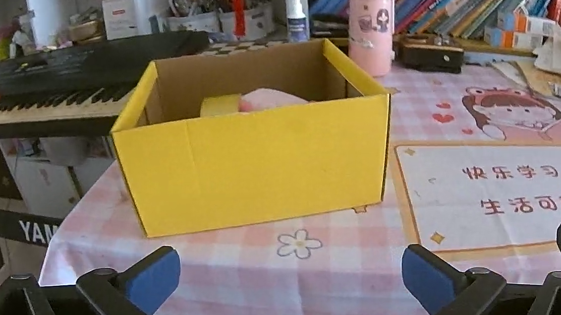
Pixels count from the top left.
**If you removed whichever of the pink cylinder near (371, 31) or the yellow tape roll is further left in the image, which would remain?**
The pink cylinder.

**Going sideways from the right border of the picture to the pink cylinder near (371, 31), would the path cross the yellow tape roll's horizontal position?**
No.

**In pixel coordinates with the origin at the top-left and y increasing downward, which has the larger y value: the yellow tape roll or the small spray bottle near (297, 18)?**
The yellow tape roll.

